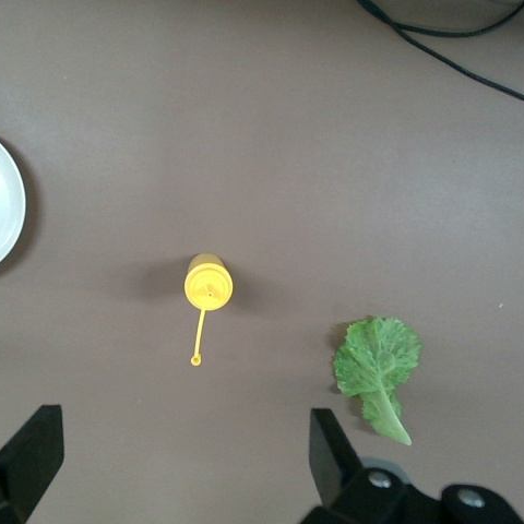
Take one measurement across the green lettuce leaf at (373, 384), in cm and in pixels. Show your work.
Physical size ≈ 14.5 cm
Edges: (369, 423), (381, 317)
Size in pixels = √((381 - 369)² + (423 - 317)²) = 107 px
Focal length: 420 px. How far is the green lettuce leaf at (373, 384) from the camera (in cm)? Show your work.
Depth = focal length × physical size / size in pixels = 420 × 14.5 / 107 = 56.9 cm
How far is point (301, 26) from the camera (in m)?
0.528
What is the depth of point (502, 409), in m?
0.594
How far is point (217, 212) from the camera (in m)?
0.551
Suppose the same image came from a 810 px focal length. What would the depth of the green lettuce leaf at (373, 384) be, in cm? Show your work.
Depth = focal length × physical size / size in pixels = 810 × 14.5 / 107 = 109.8 cm
